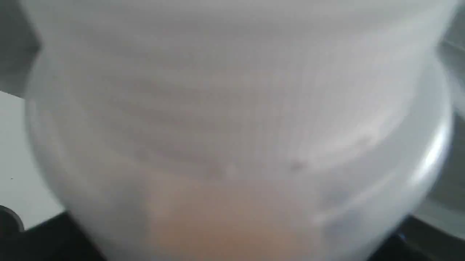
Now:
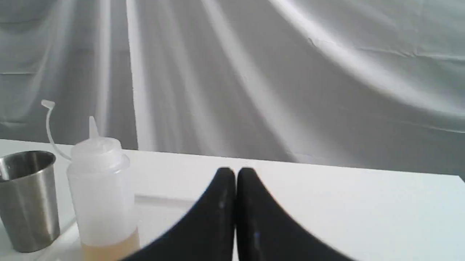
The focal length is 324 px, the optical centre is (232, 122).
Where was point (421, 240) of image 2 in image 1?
out of view
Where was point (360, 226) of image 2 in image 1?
out of view
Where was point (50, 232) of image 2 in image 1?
out of view
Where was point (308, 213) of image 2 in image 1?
out of view
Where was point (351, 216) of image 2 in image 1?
out of view
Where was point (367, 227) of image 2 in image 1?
out of view
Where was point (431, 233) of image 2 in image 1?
out of view
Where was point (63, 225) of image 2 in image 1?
out of view
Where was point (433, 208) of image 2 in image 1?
out of view
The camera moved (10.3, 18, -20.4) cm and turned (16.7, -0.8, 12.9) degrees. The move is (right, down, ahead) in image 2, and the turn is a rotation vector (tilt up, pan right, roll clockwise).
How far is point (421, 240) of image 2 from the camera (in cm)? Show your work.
Same point in image 1: out of view, so can't triangulate
Estimated depth ~ 48.5 cm
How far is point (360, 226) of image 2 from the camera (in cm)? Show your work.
Same point in image 1: out of view, so can't triangulate
Estimated depth ~ 51.2 cm
